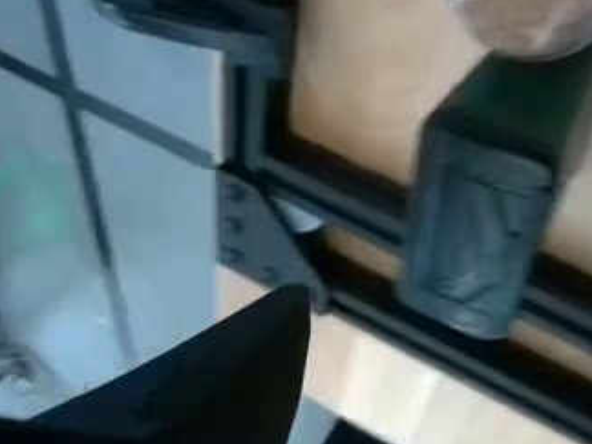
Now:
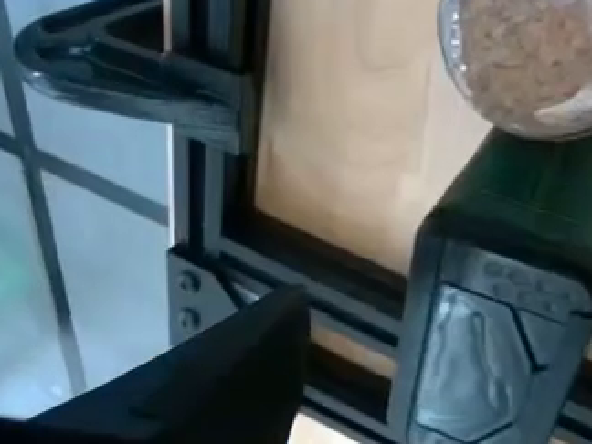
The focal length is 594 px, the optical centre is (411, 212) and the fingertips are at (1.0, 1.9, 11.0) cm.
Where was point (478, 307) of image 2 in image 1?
[465, 186]
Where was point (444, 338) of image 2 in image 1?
[442, 213]
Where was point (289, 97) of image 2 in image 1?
[320, 32]
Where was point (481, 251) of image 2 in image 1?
[468, 140]
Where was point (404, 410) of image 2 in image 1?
[411, 275]
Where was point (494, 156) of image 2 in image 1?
[485, 71]
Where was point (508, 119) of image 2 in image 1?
[497, 42]
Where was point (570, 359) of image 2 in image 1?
[532, 226]
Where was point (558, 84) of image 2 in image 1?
[536, 13]
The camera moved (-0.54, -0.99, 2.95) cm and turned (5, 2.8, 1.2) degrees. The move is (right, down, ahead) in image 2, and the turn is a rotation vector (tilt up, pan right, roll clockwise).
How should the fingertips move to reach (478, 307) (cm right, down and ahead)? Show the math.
In image 1: (465, 186)
Lens distortion: small
Corrected for the turn = (465, 186) rotated by (-5, -2.8, -1.2) degrees = (436, 237)
Shift in y = 237 - 307 = -70 px
Pixels from centre = 237 - 212 = 25 px
Depth = (focal length · move down - pixels from centre · move ahead) / shift = (594 · (-0.99) - 25 · 2.95) / (-70) = (-588.06 - 73.75) / (-70) = -661.81 / (-70) = 9.5 cm
Right of the camera = (x - centre x) · depth / focal length = (478 - 411) · 9.5 / 594 = 1.1 cm
Down from the camera = (y - centre y) · depth / focal length = (307 - 212) · 9.5 / 594 = 1.5 cm
From the fingertips = (right, down, depth) - fingertips = (1.1, 1.5, 9.5) - (1.0, 1.9, 11.0) = (0.1, -0.4, -1.5) cm
If I closed now, would that point be between the fingertips? yes
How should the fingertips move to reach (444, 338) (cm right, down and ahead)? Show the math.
In image 1: (442, 213)
Lens distortion: small
Corrected for the turn = (442, 213) rotated by (-5, -2.8, -1.2) degrees = (414, 265)
Shift in y = 265 - 338 = -73 px
Pixels from centre = 265 - 212 = 53 px
Depth = (focal length · move down - pixels from centre · move ahead) / shift = (594 · (-0.99) - 53 · 2.95) / (-73) = (-588.06 - 156.35) / (-73) = -744.41 / (-73) = 10.2 cm
Right of the camera = (x - centre x) · depth / focal length = (444 - 411) · 10.2 / 594 = 0.6 cm
Down from the camera = (y - centre y) · depth / focal length = (338 - 212) · 10.2 / 594 = 2.2 cm
From the fingertips = (right, down, depth) - fingertips = (0.6, 2.2, 10.2) - (1.0, 1.9, 11.0) = (-0.4, 0.3, -0.8) cm
If I closed now, would that point be between the fingertips? yes
